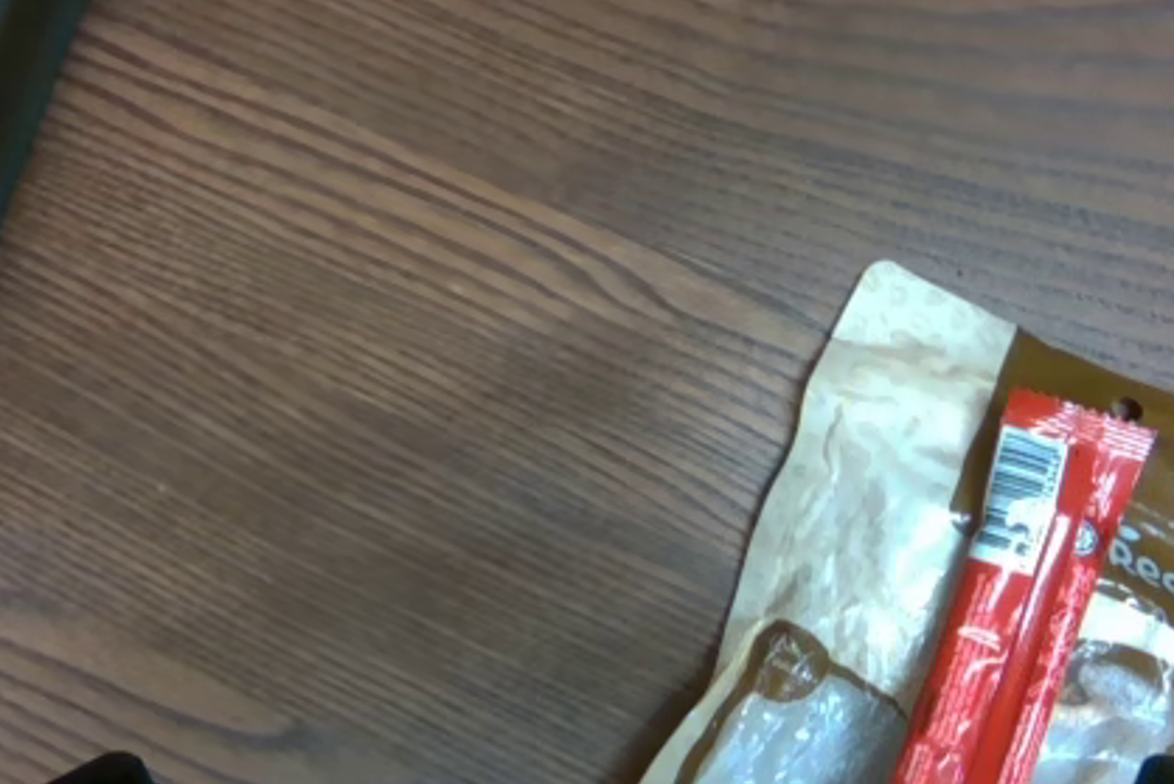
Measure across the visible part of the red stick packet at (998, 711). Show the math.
True size ≈ 2.8 cm
Opposite edges: (924, 686), (1046, 727)
Size in pixels = √((1046 - 924)² + (727 - 686)²) = 129 px
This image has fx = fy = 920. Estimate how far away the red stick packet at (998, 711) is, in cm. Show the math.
Distance = focal length · true size / size in pixels = 920 · 2.8 / 129 = 20.0 cm
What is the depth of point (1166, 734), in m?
0.223
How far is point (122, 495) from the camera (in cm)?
26.7
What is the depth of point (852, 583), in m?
0.234
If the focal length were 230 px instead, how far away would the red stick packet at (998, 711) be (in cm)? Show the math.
Distance = focal length · true size / size in pixels = 230 · 2.8 / 129 = 5.0 cm
